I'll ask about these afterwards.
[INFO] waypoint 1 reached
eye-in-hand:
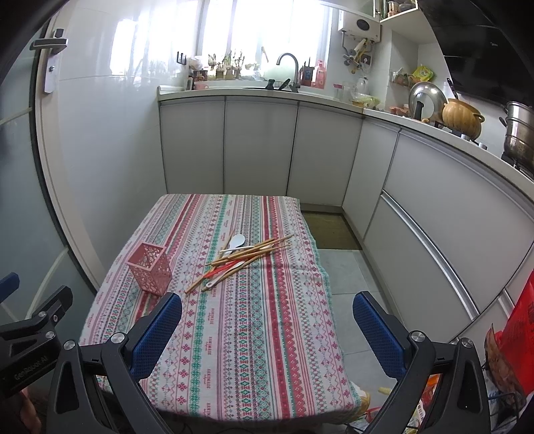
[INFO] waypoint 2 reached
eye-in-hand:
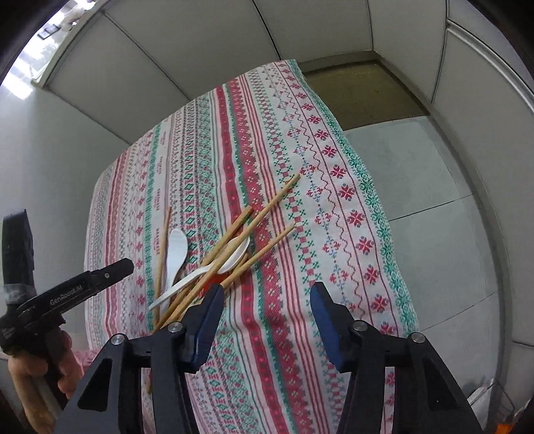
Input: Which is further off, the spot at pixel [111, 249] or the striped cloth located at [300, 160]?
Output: spot at pixel [111, 249]
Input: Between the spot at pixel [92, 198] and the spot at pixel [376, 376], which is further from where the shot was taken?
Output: spot at pixel [92, 198]
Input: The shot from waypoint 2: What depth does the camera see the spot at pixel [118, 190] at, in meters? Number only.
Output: 0.35
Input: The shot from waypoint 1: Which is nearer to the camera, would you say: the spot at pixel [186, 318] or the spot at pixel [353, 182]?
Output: spot at pixel [186, 318]
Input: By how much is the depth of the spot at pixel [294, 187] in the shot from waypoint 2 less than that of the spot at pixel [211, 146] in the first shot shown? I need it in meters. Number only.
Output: 0.87
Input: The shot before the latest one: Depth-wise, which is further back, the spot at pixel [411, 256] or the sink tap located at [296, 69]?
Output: sink tap located at [296, 69]
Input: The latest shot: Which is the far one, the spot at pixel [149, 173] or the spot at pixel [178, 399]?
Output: spot at pixel [149, 173]
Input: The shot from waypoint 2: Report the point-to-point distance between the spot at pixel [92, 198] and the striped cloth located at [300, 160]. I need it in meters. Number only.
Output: 0.56
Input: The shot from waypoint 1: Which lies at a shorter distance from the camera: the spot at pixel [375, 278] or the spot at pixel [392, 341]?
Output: spot at pixel [392, 341]
